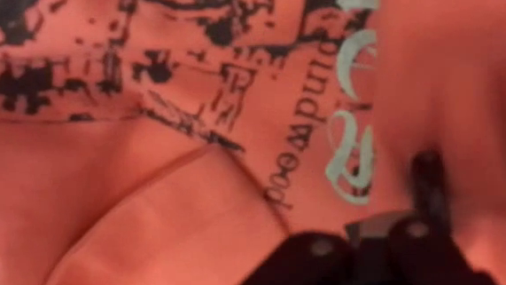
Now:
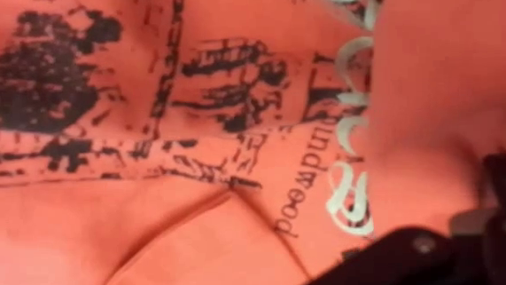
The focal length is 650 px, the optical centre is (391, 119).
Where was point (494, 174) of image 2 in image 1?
on the gripper
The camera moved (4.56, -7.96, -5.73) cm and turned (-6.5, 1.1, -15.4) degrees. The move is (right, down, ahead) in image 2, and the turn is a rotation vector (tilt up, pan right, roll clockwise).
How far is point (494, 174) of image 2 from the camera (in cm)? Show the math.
Match in image 1: it moves with the camera, so can't triangulate
Depth by eye ≈ 15.4 cm
